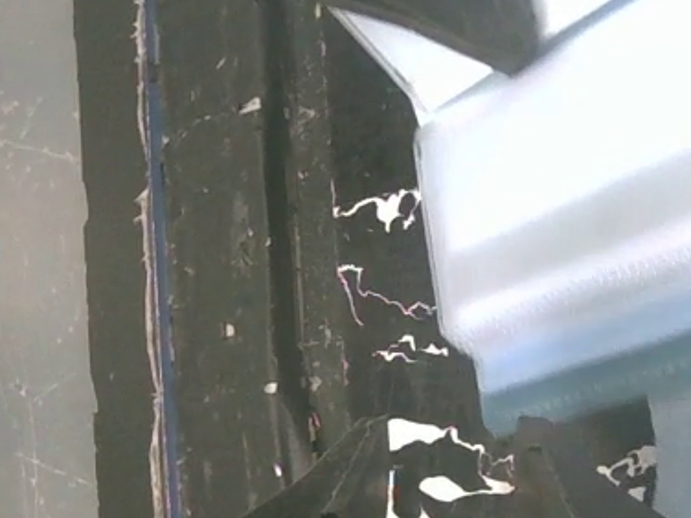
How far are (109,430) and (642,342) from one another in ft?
0.81

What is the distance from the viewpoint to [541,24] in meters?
0.18

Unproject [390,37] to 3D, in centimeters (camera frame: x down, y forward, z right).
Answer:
(-5.3, 19.7, 1.2)

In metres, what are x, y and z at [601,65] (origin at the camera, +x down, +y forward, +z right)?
(-0.041, 0.166, 0.054)

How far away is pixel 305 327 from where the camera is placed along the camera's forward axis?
0.26 m

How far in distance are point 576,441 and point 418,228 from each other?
74 millimetres

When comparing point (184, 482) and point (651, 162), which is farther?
point (184, 482)

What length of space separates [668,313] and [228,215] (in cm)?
17.5

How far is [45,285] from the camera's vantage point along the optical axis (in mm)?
387

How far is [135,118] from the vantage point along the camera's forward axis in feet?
1.09

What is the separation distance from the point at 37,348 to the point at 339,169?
0.21 meters

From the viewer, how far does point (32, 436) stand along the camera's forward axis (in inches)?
15.45

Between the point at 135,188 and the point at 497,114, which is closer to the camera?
the point at 497,114

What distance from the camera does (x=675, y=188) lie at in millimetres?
149

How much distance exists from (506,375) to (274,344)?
4.20 inches

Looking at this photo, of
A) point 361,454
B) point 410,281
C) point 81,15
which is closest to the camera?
point 361,454

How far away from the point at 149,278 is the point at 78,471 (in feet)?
0.33

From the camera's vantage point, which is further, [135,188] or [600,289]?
[135,188]

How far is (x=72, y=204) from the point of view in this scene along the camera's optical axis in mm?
369

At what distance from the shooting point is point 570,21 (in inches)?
6.82

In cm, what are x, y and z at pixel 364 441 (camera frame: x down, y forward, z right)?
(2.9, 12.4, 0.3)

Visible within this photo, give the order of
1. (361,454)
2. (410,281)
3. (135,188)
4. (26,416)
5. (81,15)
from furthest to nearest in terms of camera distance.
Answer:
(26,416) → (81,15) → (135,188) → (410,281) → (361,454)

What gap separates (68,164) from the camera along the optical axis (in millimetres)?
375
